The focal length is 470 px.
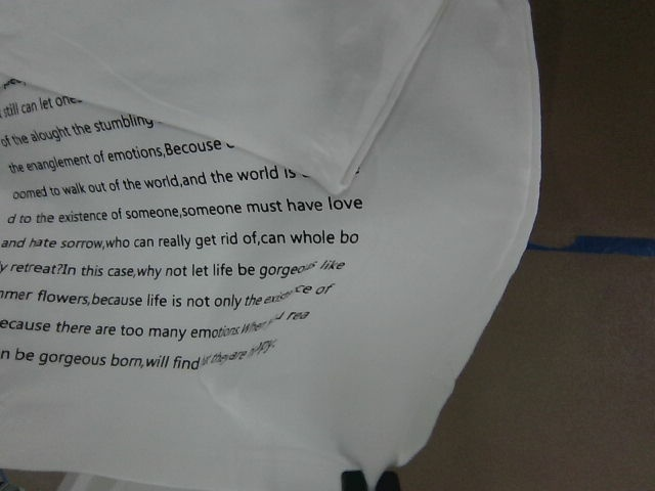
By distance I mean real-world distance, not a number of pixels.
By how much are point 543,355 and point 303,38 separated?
0.239 meters

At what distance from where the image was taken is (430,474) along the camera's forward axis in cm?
36.4

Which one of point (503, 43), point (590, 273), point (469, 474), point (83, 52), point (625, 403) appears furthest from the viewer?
point (469, 474)

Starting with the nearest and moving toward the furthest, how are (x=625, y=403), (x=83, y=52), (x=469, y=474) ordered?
(x=625, y=403)
(x=83, y=52)
(x=469, y=474)

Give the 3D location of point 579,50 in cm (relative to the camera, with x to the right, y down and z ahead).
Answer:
(12.1, -9.4, 22.8)

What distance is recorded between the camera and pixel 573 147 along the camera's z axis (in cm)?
24.5

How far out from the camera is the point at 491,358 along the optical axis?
30.8 centimetres

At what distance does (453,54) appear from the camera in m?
0.246

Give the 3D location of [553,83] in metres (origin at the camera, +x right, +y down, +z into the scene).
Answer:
(0.113, -0.081, 0.237)

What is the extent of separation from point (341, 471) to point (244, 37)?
0.768ft

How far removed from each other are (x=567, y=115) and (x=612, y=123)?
0.070ft

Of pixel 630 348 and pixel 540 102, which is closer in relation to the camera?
pixel 540 102

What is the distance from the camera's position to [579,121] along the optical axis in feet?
0.786

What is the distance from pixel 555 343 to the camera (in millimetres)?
289

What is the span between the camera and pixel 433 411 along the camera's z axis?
0.186 m

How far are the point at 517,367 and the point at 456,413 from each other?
0.059m

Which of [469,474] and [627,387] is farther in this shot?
[469,474]

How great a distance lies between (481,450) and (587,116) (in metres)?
0.236

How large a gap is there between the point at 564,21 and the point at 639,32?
3.3cm

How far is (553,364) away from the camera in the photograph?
29.5 cm

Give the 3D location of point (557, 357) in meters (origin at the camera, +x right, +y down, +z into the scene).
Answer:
(0.141, 0.070, 0.292)

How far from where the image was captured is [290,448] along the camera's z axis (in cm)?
21.4

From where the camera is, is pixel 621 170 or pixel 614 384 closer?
pixel 621 170
